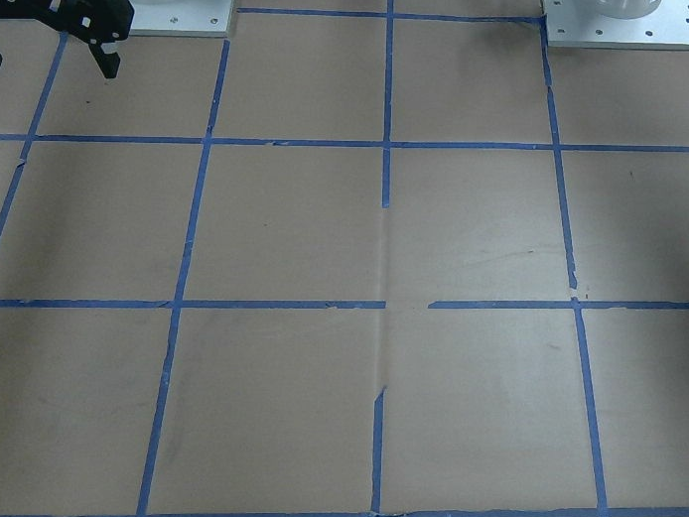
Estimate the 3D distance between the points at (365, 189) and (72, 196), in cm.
38.1
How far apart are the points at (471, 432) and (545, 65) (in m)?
0.556
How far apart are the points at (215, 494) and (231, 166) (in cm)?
41.7
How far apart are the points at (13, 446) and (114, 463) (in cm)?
11.3
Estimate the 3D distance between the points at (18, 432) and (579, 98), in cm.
83.2
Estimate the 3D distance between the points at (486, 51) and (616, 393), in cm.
53.8
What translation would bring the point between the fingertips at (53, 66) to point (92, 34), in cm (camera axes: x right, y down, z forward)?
5.4, -1.4, -4.6
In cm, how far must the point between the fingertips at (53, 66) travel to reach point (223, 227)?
38.4
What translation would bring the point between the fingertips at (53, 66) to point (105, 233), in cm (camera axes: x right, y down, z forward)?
-12.2, 14.6, 33.7
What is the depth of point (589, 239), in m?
0.912
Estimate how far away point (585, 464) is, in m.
0.770
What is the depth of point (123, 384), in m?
0.795
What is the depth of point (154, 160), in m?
0.942
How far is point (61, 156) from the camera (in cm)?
93.9
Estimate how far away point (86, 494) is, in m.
0.730
